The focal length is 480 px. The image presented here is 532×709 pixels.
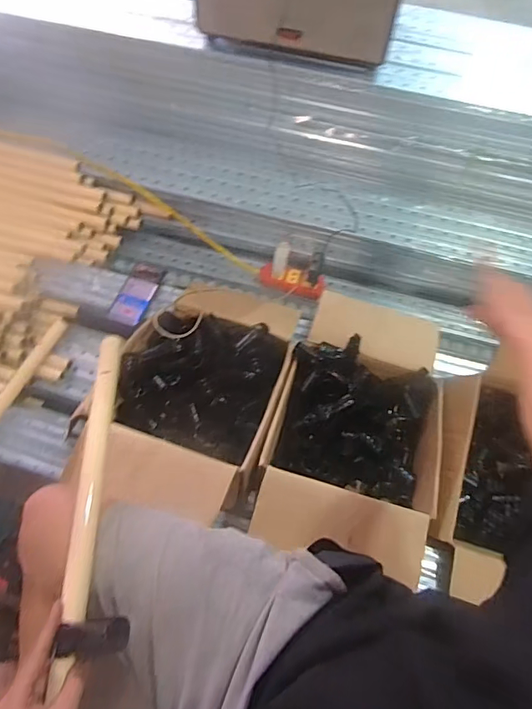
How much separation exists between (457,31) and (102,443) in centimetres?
117.8

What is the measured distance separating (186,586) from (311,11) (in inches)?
37.94

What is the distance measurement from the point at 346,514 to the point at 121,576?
34.6 cm

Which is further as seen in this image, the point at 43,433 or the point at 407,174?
the point at 407,174

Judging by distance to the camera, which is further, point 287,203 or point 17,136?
point 17,136

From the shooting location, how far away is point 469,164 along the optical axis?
104.0 centimetres

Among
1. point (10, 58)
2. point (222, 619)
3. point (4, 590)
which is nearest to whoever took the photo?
point (222, 619)

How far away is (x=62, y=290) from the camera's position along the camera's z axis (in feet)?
3.512

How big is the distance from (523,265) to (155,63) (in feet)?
3.249

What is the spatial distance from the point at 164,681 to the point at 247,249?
86.0 cm

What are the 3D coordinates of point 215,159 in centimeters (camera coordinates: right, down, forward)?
(-12.6, -48.5, 116.8)

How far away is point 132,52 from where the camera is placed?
112.5 cm

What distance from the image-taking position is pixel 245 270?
1183 millimetres

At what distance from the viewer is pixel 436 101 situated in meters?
0.939

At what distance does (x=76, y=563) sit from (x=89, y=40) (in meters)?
1.173

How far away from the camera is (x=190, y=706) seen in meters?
0.516

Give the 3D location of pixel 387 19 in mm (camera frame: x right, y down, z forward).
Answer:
(227, -628, 844)

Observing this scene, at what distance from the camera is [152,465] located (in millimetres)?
780

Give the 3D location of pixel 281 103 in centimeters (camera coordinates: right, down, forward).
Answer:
(3.5, -55.9, 102.6)

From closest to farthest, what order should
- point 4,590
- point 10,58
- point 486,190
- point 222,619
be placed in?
point 222,619 < point 4,590 < point 486,190 < point 10,58

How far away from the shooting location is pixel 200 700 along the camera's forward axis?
51.4 cm

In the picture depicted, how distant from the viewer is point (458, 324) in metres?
1.139
